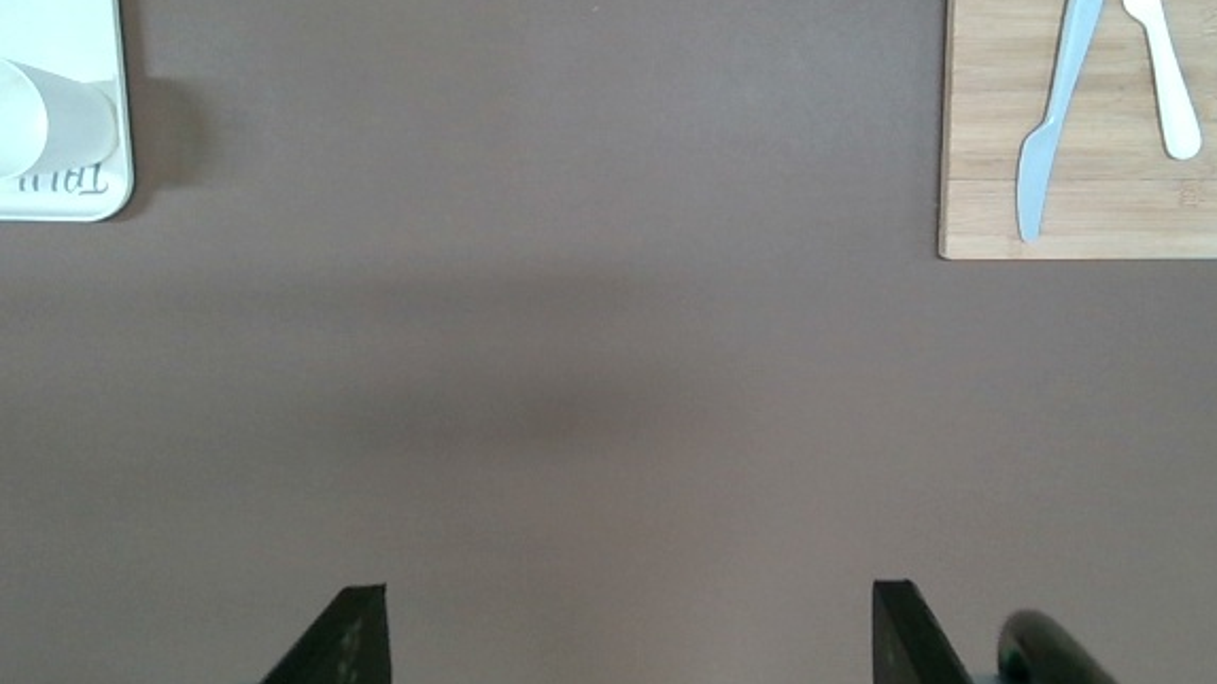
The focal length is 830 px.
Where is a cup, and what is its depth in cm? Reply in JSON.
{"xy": [54, 117], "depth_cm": 49.5}
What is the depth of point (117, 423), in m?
0.603
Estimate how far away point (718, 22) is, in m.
0.558
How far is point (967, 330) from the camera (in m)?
0.590
